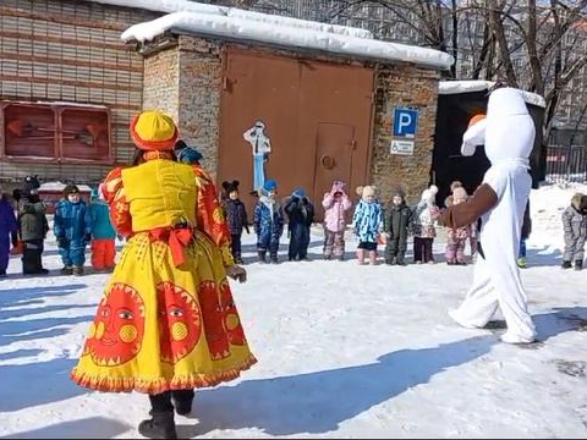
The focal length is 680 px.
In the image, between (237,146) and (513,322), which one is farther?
(237,146)

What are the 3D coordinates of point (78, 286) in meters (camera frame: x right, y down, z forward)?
(-2.40, 0.75, 7.66)

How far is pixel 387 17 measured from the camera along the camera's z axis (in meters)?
24.3

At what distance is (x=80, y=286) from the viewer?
7.67m

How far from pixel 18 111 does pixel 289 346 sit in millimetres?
9890

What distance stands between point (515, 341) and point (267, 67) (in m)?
8.62

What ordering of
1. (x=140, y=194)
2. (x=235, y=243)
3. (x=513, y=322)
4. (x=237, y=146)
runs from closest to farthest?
(x=140, y=194) < (x=513, y=322) < (x=235, y=243) < (x=237, y=146)

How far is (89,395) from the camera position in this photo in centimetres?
422

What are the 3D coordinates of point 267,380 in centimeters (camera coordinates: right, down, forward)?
(-18, 108, 456)

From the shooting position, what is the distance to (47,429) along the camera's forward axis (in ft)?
12.2

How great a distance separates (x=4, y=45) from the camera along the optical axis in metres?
13.0

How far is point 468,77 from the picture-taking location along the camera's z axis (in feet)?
83.5

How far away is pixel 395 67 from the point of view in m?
14.2

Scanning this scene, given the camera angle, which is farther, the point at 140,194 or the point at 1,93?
the point at 1,93

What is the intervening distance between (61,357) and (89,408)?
3.74 feet

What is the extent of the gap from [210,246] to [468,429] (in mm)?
1825

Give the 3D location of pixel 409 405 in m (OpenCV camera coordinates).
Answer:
(0.72, 1.16, 4.20)

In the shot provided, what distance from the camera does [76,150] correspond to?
13.6m

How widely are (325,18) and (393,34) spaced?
8.30 ft

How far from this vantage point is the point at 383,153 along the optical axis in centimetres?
1433

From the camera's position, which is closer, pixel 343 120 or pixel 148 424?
pixel 148 424

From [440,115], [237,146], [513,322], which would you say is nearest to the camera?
[513,322]

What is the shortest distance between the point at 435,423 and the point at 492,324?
8.54ft
